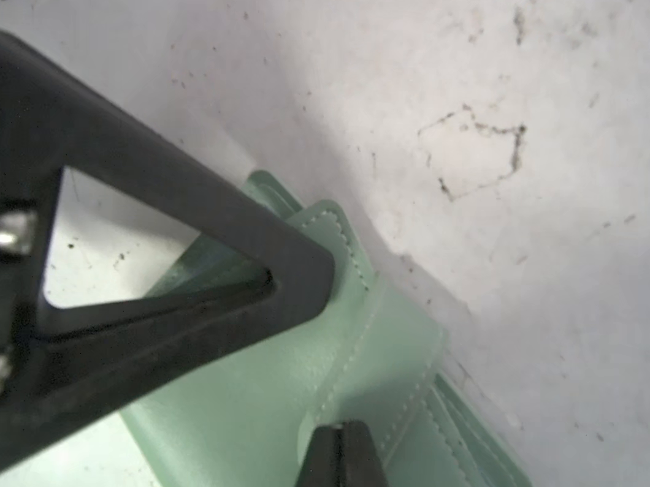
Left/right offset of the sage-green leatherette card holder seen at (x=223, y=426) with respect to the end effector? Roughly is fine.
3 cm left.
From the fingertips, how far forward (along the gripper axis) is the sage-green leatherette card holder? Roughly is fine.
1 cm.
